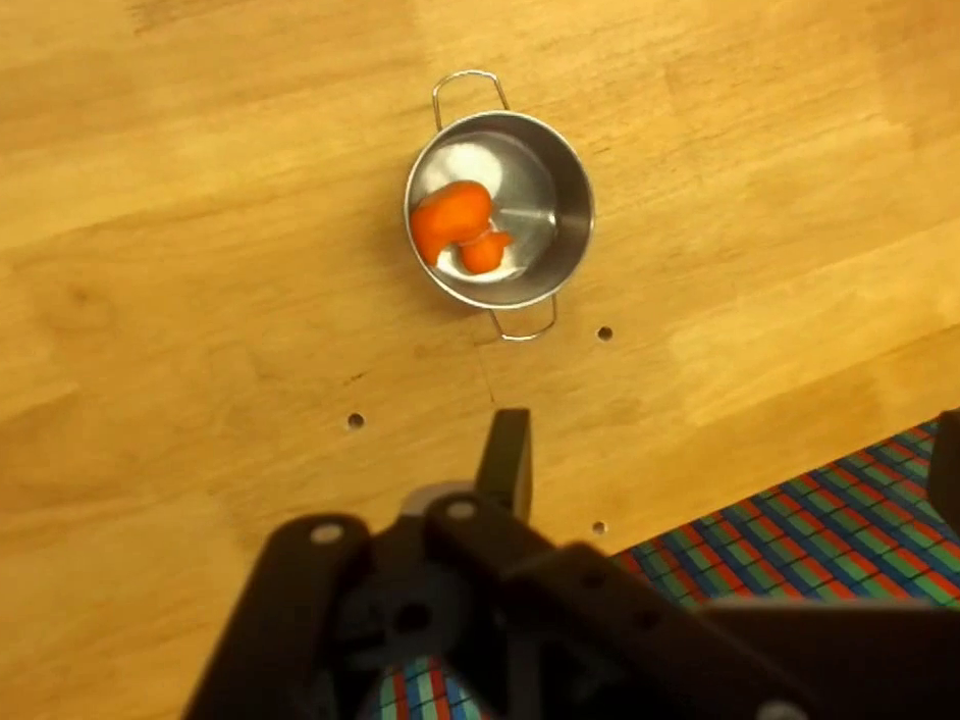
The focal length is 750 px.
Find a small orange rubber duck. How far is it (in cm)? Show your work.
Position in the image: (454, 211)
Opposite edges: (420, 252), (490, 217)
Span in pixels = √((490 - 420)² + (252 - 217)²) = 78 px
True span ≈ 4.0 cm
Distance from the camera = focal length × true span / span in pixels = 750 × 4.0 / 78 = 38.5 cm
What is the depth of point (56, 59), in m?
0.356
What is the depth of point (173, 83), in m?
0.372
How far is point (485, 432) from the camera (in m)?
0.462
